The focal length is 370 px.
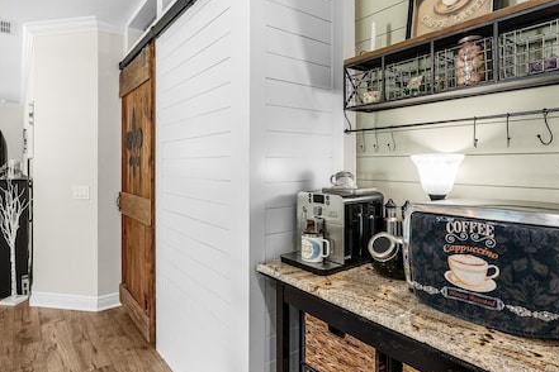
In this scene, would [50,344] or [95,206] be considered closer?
[50,344]

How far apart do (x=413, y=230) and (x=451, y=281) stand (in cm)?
17

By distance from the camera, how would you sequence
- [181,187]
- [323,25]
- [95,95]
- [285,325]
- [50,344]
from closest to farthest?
1. [285,325]
2. [323,25]
3. [181,187]
4. [50,344]
5. [95,95]

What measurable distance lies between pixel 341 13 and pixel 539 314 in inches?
59.6

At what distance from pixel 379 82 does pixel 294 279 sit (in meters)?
0.91

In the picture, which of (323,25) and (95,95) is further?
(95,95)

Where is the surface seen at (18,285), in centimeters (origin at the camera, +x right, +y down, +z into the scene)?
(-253, 96, 343)

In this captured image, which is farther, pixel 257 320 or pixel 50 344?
pixel 50 344

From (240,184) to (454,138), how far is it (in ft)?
2.84

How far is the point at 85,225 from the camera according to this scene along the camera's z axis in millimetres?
3253

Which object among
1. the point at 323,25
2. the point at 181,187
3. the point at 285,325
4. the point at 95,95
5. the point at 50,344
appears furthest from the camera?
the point at 95,95

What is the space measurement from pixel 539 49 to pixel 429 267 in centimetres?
80

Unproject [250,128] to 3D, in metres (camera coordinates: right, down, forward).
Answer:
(-0.13, -0.24, 1.54)

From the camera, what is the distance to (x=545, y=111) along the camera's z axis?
1.25 m

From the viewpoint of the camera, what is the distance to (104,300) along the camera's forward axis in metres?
3.29

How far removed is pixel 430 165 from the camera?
1429mm

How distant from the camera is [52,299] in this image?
325cm

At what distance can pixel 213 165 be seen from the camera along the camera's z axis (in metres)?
1.84

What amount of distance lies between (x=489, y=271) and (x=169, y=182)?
1827mm

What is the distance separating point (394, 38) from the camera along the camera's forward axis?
1.69 m

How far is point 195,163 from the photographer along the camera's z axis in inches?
78.9

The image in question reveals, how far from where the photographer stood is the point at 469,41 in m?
1.30

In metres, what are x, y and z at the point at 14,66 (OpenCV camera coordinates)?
(-3.51, -1.59, 4.54)
